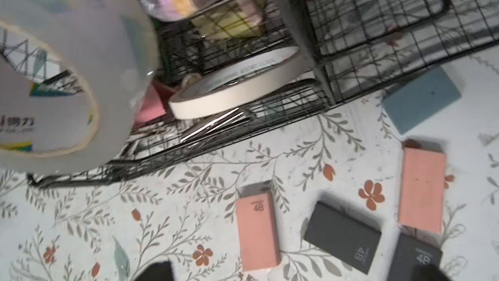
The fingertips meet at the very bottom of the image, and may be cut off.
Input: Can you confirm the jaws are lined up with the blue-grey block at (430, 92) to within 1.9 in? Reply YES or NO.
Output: NO.
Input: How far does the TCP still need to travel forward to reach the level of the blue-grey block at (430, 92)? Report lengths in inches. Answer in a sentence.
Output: The blue-grey block at (430, 92) is 5.0 in ahead.
